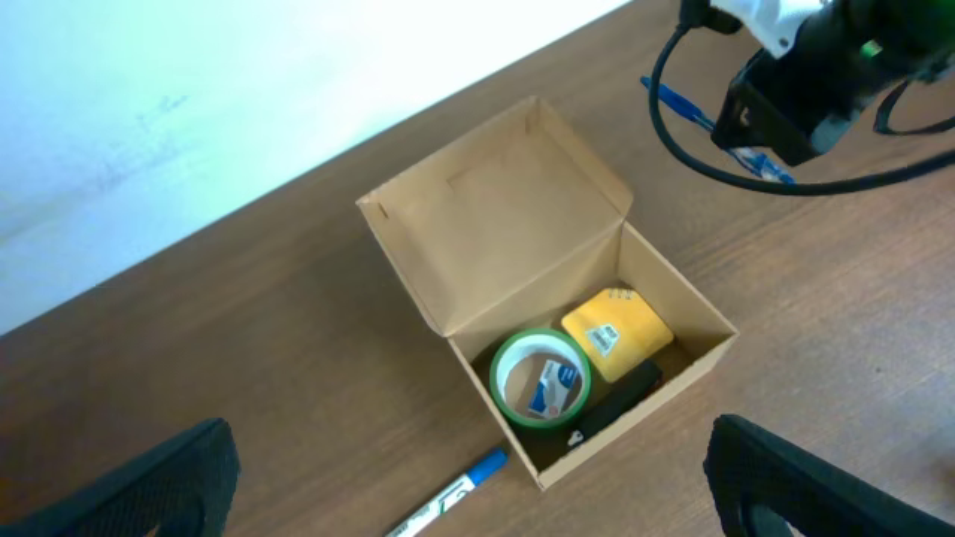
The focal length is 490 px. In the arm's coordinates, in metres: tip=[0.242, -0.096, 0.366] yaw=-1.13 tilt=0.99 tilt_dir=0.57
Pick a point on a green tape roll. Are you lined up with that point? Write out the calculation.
Green tape roll: at (531, 342)
Where the gripper would land if lowered vertically: (557, 523)
Error right in the image ≈ -0.011 m
Error up in the image ≈ 0.152 m
Image right, in the arm's axes = (cos(yaw), sin(yaw)) = (cos(-1.13), sin(-1.13)) = (0.427, -0.904)
Image up, in the arm's axes = (-sin(yaw), cos(yaw)) = (0.904, 0.427)
Move = error right × image right + error up × image up = -0.011 × (0.427, -0.904) + 0.152 × (0.904, 0.427) = (0.133, 0.075) m
New position = tip + move = (0.242, -0.096) + (0.133, 0.075) = (0.375, -0.021) m
Distance to move = √(0.133² + 0.075²) = 0.153 m
Lined up (within 0.02 m)? 0.153 ≥ 0.02, so no
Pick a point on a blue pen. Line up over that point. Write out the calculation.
Blue pen: at (475, 476)
Where the gripper would land if lowered vertically: (557, 523)
Error right in the image ≈ -0.069 m
Error up in the image ≈ 0.037 m
Image right, in the arm's axes = (cos(yaw), sin(yaw)) = (cos(-1.13), sin(-1.13)) = (0.427, -0.904)
Image up, in the arm's axes = (-sin(yaw), cos(yaw)) = (0.904, 0.427)
Move = error right × image right + error up × image up = -0.069 × (0.427, -0.904) + 0.037 × (0.904, 0.427) = (0.004, 0.078) m
New position = tip + move = (0.242, -0.096) + (0.004, 0.078) = (0.246, -0.018) m
Distance to move = √(0.004² + 0.078²) = 0.078 m
Lined up to begin with (within 0.02 m)? 0.078 ≥ 0.02, so no
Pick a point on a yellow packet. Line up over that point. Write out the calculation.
Yellow packet: at (615, 325)
Where the gripper would land if lowered vertically: (557, 523)
Error right in the image ≈ 0.070 m
Error up in the image ≈ 0.172 m
Image right, in the arm's axes = (cos(yaw), sin(yaw)) = (cos(-1.13), sin(-1.13)) = (0.427, -0.904)
Image up, in the arm's axes = (-sin(yaw), cos(yaw)) = (0.904, 0.427)
Move = error right × image right + error up × image up = 0.070 × (0.427, -0.904) + 0.172 × (0.904, 0.427) = (0.185, 0.010) m
New position = tip + move = (0.242, -0.096) + (0.185, 0.010) = (0.427, -0.086) m
Distance to move = √(0.185² + 0.010²) = 0.185 m
Lined up to begin with (within 0.02 m)? 0.185 ≥ 0.02, so no
